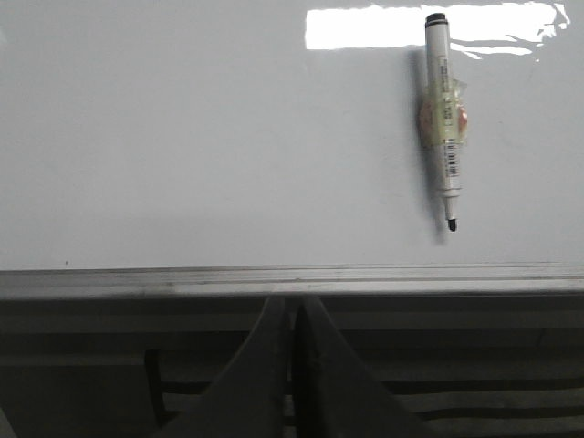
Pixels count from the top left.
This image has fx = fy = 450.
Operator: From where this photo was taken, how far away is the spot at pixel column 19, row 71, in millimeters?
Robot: about 307 mm
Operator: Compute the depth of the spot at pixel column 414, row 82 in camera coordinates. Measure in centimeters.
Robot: about 31.0 cm
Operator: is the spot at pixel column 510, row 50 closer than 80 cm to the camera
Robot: yes
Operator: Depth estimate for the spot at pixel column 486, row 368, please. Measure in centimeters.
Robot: about 38.2 cm
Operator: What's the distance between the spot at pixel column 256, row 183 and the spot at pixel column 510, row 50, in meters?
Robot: about 0.198 m
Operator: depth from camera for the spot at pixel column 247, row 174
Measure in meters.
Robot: about 0.302 m
